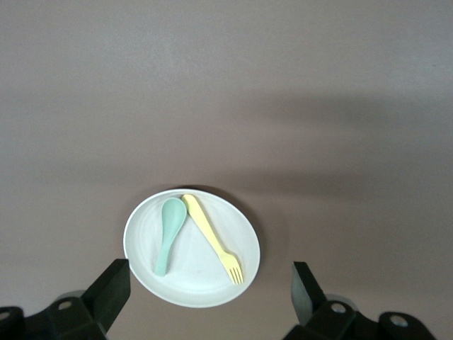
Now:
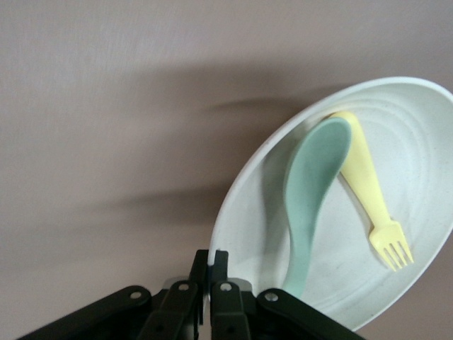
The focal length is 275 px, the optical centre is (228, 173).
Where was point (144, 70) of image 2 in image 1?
[125, 91]
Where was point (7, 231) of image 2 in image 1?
[44, 161]
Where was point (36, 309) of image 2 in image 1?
[50, 210]
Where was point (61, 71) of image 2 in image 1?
[85, 84]
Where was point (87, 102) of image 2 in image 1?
[95, 102]
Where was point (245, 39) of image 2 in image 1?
[179, 83]
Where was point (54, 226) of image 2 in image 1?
[68, 164]
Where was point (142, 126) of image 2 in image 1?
[120, 119]
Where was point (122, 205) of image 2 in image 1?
[103, 160]
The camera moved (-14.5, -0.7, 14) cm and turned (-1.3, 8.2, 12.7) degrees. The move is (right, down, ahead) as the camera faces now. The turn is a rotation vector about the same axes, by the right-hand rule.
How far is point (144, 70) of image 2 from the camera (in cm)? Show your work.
Same point in image 1: (125, 91)
Lens distortion: small
Without the rotation = (125, 91) rotated by (1.3, -8.2, -12.7) degrees = (59, 109)
Shift in x = 59 - 144 = -85 px
Pixels from centre = 59 - 228 = -169 px
Depth = (focal length · move right - pixels from centre · move ahead) / shift = (275 · (-14.5) - (-169) · 14) / (-85) = (-3987.5 - (-2366)) / (-85) = -1621.5 / (-85) = 19.1 cm
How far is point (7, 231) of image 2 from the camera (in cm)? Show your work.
Same point in image 1: (44, 161)
Lens distortion: small
Without the rotation = (44, 161) rotated by (1.3, -8.2, -12.7) degrees = (-18, 203)
Shift in y = 203 - 231 = -28 px
Pixels from centre = 203 - 173 = 30 px
Depth = (focal length · move down - pixels from centre · move ahead) / shift = (275 · (-0.7) - 30 · 14) / (-28) = (-192.5 - 420) / (-28) = -612.5 / (-28) = 21.9 cm
